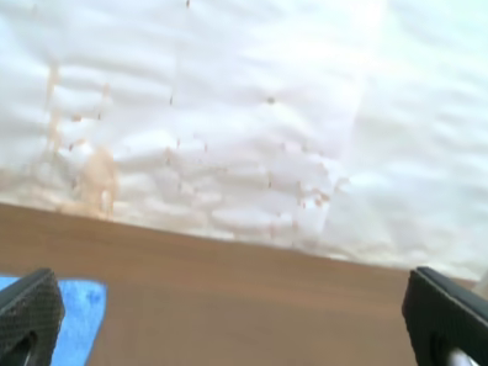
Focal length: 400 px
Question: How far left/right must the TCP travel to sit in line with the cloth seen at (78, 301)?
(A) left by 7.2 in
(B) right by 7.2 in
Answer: A

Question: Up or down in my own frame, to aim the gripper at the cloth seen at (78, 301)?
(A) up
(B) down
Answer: B

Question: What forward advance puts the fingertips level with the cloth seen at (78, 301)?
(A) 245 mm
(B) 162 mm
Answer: A

